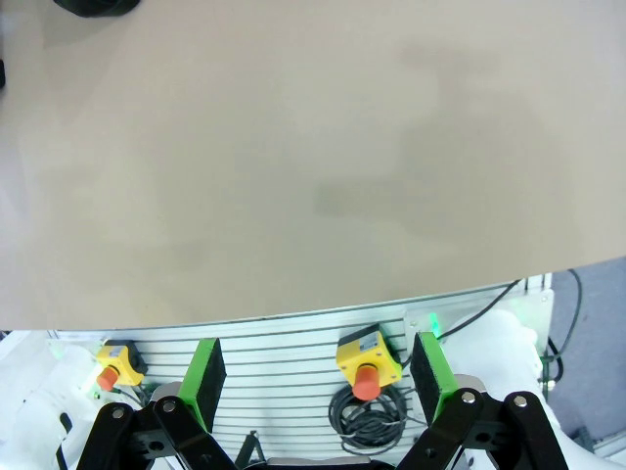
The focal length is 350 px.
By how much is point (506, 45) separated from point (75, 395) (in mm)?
871

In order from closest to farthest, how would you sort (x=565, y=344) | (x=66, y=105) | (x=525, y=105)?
(x=525, y=105) → (x=66, y=105) → (x=565, y=344)

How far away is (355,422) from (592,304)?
1.381m

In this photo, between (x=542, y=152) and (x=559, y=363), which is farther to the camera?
(x=559, y=363)

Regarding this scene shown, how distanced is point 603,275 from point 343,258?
1.529 m

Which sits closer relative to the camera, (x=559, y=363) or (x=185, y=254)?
(x=185, y=254)

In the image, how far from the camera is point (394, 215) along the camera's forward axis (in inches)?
12.21

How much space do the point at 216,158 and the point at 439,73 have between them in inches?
8.19

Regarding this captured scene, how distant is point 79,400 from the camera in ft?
1.863

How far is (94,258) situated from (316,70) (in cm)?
33.5

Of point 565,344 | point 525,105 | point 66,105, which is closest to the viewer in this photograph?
point 525,105

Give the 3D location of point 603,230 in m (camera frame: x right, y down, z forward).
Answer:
(0.305, -0.012, 0.281)

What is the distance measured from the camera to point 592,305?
1250 mm

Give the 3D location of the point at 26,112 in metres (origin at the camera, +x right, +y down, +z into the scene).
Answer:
(-0.350, -0.159, 0.312)

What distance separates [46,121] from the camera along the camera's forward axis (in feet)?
1.033

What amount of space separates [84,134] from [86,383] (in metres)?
0.544

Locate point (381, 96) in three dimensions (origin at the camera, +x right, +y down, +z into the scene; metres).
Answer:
(0.057, -0.119, 0.270)

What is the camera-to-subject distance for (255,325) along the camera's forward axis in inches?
22.08

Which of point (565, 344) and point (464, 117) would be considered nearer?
point (464, 117)

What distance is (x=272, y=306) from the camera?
0.368m

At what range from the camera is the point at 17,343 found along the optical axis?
0.632m

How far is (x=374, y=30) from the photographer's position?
0.248 m

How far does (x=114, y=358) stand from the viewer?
58.0 cm
